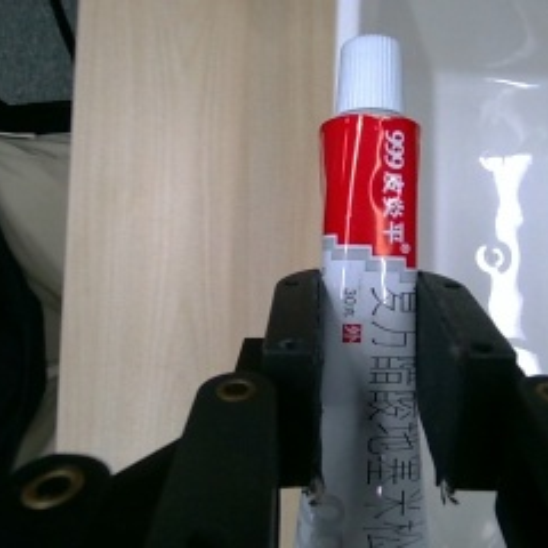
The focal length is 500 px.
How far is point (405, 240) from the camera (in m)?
0.103
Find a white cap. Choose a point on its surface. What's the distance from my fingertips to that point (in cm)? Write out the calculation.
Where the fingertips would meet: at (356, 302), depth: about 11.2 cm
White cap: at (371, 76), depth: about 10.9 cm
Ahead = object depth - fingertip depth = 10.9 - 11.2 = -0.3 cm
Right of the fingertips: about 0.3 cm
Down from the fingertips: about -5.0 cm
Total distance = sqrt(ahead^2 + right^2 + down^2) = sqrt((-0.3)^2 + 0.3^2 + (-5.0)^2) = 5.0 cm
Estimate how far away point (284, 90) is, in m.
0.296
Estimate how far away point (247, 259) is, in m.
0.283
